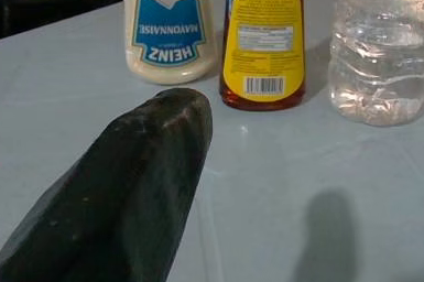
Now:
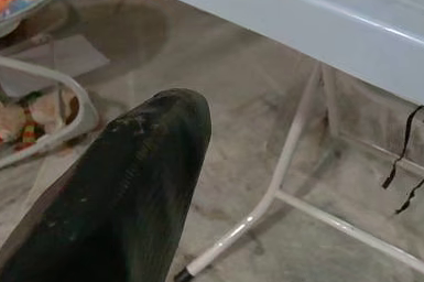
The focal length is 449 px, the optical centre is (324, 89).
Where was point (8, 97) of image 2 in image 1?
out of view
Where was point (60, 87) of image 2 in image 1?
out of view
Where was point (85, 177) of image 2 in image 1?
on the gripper
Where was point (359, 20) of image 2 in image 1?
out of view
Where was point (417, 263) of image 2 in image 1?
out of view
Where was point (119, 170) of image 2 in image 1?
on the gripper
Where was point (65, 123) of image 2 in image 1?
out of view
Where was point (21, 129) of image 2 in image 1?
out of view
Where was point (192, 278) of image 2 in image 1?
out of view
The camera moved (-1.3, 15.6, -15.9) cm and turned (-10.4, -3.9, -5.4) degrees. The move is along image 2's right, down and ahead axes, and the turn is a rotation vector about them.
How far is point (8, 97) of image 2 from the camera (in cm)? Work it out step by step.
Same point in image 1: out of view, so can't triangulate
Estimated depth ≈ 105.8 cm
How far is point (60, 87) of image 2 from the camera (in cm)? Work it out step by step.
Same point in image 1: out of view, so can't triangulate
Estimated depth ≈ 104.5 cm
